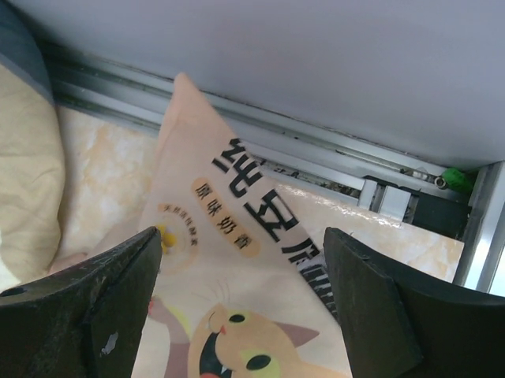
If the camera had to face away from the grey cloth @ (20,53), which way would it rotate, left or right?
right
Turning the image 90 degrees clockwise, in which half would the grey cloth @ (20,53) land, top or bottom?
top
